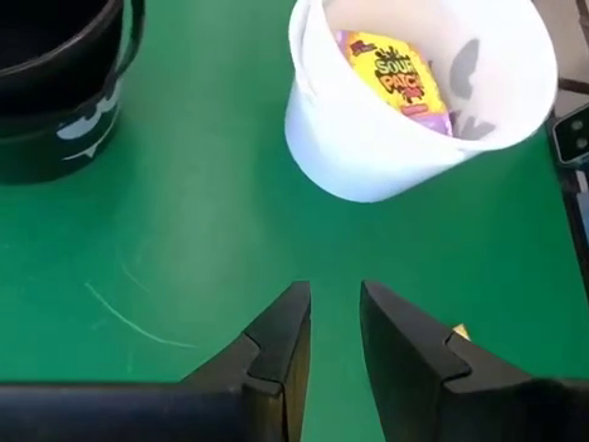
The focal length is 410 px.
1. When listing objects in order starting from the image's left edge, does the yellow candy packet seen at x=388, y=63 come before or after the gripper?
After.
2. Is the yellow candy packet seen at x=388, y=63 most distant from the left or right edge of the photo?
Left.
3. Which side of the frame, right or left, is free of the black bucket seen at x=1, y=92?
Right.
